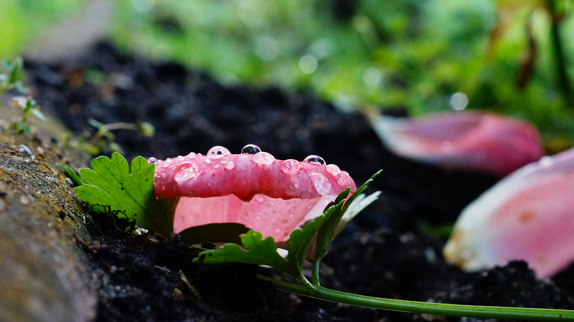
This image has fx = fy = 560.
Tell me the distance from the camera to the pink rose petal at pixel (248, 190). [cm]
About 11.3 cm
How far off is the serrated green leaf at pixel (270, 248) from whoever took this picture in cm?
About 11.7 cm
